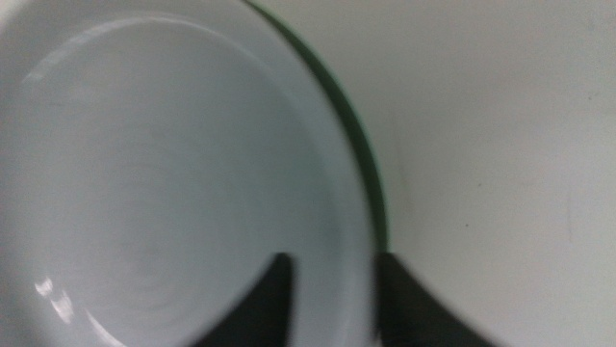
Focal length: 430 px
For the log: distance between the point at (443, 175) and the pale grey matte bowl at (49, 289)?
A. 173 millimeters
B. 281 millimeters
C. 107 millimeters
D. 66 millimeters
A
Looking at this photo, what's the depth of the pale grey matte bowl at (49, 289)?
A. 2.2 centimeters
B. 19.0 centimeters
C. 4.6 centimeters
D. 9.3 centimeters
B
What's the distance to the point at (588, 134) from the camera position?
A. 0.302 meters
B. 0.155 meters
B
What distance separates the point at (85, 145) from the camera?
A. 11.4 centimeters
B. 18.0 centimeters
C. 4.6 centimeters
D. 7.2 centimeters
B
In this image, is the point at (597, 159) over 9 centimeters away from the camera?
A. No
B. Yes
B
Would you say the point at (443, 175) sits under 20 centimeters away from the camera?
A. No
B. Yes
B
